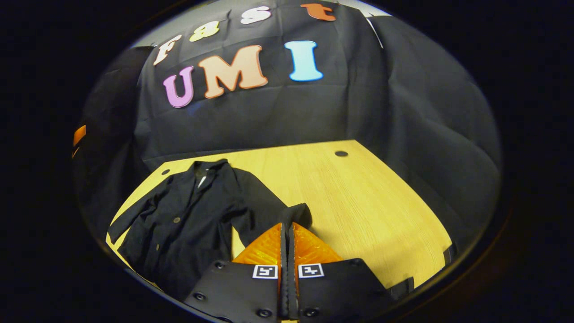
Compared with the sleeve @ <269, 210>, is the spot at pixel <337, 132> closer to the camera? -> no
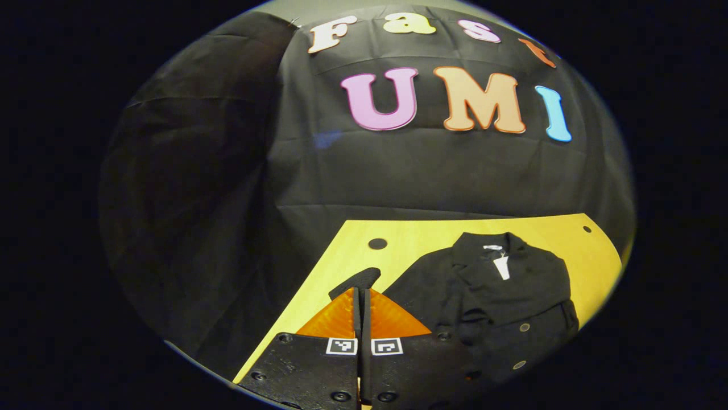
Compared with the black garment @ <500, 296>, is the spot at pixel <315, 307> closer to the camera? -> no
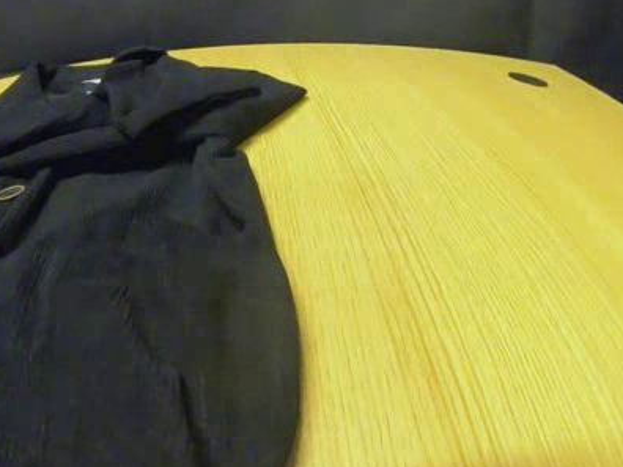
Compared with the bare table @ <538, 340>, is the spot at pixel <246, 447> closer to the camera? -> yes
